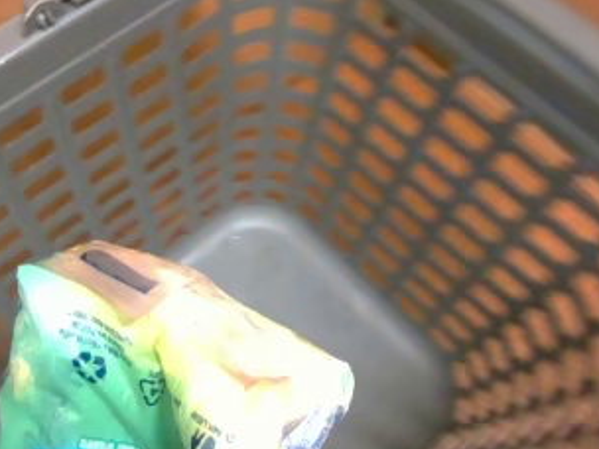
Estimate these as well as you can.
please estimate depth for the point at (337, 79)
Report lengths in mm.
Roughly 382 mm
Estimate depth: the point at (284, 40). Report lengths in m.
Roughly 0.376 m
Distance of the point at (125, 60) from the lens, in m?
Roughly 0.310 m
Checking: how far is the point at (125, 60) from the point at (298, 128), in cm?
Roughly 14.5 cm
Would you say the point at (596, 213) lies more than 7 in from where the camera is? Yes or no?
Yes
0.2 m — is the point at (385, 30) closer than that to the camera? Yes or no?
No
